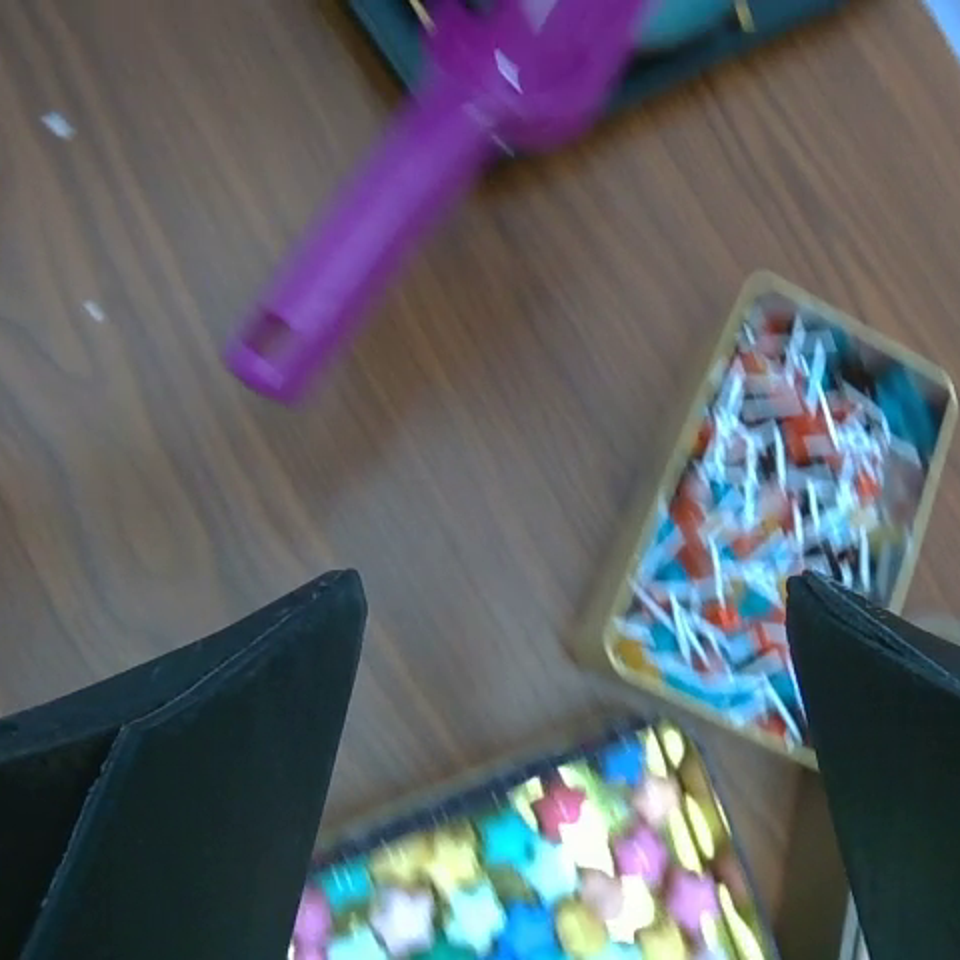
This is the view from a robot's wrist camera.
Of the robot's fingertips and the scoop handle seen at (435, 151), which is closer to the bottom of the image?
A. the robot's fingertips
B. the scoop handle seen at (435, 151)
A.
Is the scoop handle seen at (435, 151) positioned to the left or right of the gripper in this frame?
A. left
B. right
A.
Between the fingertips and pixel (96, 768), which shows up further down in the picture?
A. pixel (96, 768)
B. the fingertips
A.
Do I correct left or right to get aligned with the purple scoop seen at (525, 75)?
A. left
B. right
A.
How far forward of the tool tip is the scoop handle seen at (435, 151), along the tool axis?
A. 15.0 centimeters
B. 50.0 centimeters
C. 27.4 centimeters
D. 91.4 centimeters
A.
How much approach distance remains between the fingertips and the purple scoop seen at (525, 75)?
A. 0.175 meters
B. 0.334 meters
A.
